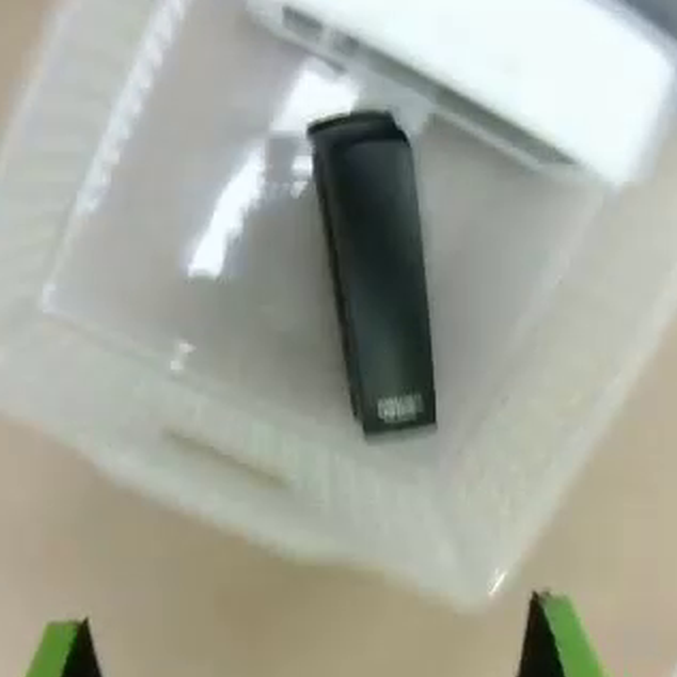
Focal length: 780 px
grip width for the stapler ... 3 centimeters
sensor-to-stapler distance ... 27 centimeters
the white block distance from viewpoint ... 20 centimeters
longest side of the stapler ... 12 centimeters
